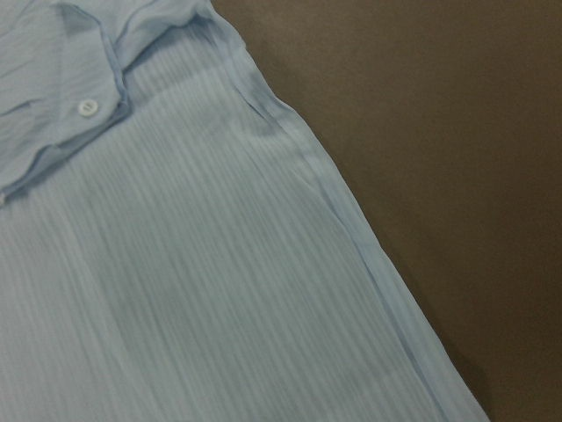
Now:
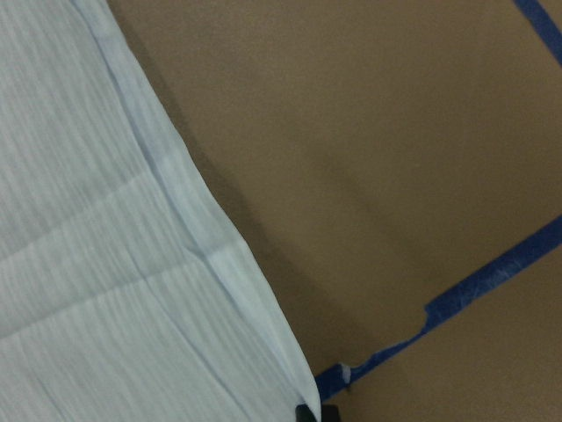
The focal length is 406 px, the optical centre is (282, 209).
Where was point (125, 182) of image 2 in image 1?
[388, 373]
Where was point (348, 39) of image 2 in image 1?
out of view
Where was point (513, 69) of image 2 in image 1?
out of view
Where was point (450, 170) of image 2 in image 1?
out of view
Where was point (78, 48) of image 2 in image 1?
[339, 250]
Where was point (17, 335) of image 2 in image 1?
out of view
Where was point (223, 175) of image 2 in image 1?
[478, 373]
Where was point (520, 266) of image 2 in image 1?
out of view
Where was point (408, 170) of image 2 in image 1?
out of view
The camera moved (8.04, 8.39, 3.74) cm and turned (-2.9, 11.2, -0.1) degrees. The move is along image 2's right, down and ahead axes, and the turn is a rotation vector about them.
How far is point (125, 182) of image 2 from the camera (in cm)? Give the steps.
Match in image 1: (388, 373)
Lens distortion: small
Without the rotation = (388, 373) rotated by (2.9, -11.2, 0.1) degrees = (305, 345)
Shift in x = 305 − 125 = 180 px
Pixels from centre = 305 − 282 = 23 px
Depth = (focal length × move right − pixels from centre × move ahead) / shift = (406 × 8.04 − 23 × 3.74) / 180 = (3264.24 − 86.02) / 180 = 3178.22 / 180 = 17.7 cm
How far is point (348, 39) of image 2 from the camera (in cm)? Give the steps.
Match in image 1: out of view, so can't triangulate
Estimated depth ≈ 18.7 cm
